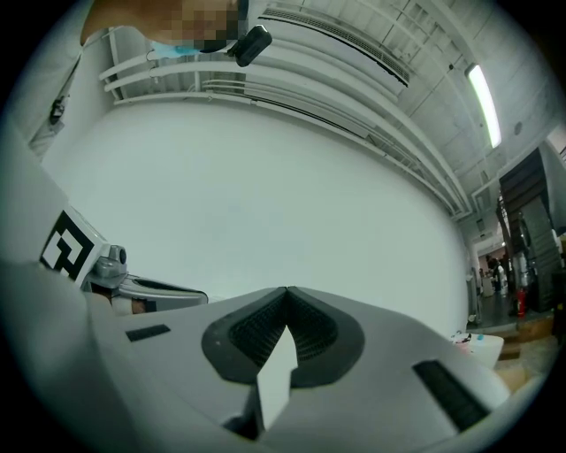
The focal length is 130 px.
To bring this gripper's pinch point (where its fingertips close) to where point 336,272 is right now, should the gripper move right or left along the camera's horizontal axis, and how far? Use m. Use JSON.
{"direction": "right", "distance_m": 0.256}

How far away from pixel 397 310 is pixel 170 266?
48.35 inches

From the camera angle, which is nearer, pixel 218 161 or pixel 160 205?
pixel 160 205

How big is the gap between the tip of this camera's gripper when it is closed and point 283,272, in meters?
0.459

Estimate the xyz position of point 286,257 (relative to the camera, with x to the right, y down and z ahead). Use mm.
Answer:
(4, 152, 565)

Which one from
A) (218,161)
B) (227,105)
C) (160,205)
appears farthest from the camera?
(227,105)

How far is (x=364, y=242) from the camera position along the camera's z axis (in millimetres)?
719

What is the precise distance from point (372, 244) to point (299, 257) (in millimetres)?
501

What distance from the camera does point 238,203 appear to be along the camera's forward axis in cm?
59.4

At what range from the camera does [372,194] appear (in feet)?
2.999

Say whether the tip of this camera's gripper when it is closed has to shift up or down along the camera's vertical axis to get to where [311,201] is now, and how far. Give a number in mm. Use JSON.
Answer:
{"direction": "up", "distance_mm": 166}

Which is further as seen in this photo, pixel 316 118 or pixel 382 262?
pixel 316 118

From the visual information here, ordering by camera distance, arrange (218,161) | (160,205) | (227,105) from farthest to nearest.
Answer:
(227,105)
(218,161)
(160,205)

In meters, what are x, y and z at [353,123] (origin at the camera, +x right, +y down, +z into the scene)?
(0.619, -0.894, 0.973)

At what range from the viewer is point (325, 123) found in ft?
3.057

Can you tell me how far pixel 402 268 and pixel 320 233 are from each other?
0.717m

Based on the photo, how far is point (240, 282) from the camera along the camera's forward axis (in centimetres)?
47.4

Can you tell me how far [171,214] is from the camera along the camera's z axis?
48.2 cm

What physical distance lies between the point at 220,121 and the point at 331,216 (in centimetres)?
100.2

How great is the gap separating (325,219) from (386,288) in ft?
1.873

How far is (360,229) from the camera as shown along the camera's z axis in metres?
0.745

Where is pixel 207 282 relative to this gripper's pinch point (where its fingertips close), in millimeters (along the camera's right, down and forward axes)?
(-285, 176, 330)

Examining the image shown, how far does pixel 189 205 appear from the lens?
0.523 meters

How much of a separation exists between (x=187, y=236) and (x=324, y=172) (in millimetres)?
842

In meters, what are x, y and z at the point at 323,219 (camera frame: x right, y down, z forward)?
(0.203, -0.011, 0.693)

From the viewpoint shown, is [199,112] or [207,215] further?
[199,112]

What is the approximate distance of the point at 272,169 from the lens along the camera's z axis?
725 millimetres
